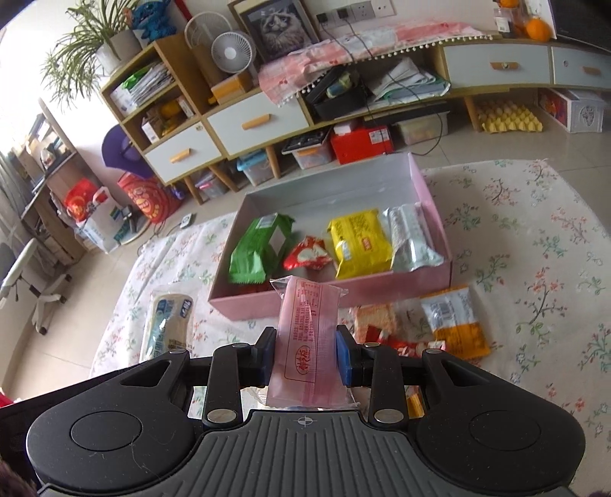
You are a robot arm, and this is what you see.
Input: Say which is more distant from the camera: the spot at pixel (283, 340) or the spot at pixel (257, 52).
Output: The spot at pixel (257, 52).
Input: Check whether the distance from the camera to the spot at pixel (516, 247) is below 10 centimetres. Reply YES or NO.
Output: NO.
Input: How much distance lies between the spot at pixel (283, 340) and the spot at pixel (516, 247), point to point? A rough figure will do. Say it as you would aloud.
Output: Twenty-six centimetres.
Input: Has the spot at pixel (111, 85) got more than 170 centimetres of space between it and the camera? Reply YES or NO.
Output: NO.
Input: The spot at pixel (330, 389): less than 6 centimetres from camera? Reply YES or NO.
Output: NO.
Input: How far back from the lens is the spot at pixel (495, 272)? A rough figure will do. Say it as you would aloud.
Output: Twenty-three centimetres.
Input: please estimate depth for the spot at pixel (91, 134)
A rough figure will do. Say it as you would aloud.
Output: One hundred twenty-two centimetres.
